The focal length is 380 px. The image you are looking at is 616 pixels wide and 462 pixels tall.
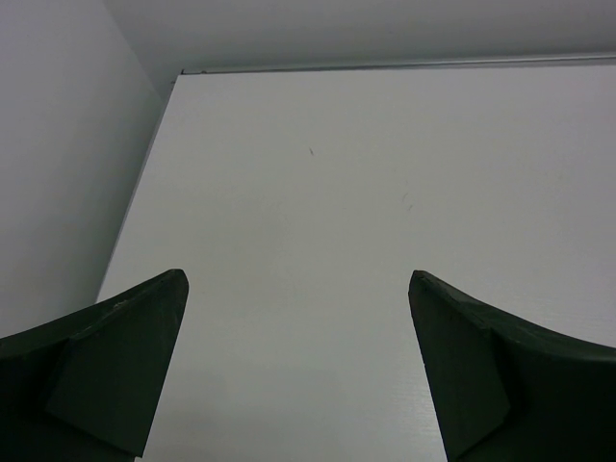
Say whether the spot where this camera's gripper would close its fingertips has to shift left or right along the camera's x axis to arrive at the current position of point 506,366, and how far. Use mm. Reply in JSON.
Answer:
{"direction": "right", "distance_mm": 47}

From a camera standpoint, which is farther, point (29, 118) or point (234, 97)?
point (234, 97)

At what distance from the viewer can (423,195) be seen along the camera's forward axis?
1.479ft

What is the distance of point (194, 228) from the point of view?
46.5cm

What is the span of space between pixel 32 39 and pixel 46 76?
1.61 inches

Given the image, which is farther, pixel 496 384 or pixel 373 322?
pixel 373 322

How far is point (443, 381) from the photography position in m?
0.11

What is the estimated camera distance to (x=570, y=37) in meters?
0.54

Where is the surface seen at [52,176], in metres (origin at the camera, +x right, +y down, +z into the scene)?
(-0.333, -0.063, 0.486)

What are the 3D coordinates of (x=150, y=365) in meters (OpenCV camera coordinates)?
(-0.050, 0.044, 0.117)

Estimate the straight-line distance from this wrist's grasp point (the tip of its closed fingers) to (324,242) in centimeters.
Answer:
28.8

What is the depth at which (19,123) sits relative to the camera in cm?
44.4

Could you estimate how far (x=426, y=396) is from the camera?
1.120 ft

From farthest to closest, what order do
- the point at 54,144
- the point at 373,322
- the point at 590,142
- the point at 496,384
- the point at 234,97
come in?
the point at 234,97 → the point at 54,144 → the point at 590,142 → the point at 373,322 → the point at 496,384

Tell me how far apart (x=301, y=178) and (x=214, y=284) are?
0.564ft

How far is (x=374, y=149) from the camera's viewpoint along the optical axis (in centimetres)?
49.6

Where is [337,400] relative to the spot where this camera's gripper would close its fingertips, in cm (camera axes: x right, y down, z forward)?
(3.2, 14.7, 19.9)

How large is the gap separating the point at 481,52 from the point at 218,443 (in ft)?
2.05

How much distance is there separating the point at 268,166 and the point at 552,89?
1.302 feet

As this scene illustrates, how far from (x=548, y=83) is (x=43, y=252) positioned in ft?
2.30

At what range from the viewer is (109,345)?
0.09 metres

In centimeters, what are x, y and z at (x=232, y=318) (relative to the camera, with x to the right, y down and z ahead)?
(-8.2, 9.8, 40.1)

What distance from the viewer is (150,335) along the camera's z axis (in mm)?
117

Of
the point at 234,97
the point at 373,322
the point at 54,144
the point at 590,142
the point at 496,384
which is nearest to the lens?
the point at 496,384

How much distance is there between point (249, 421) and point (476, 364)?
12.35 inches

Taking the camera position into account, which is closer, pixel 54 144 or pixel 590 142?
pixel 590 142

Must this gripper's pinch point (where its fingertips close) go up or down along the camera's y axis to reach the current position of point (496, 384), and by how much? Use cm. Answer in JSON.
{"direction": "down", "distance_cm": 1.8}
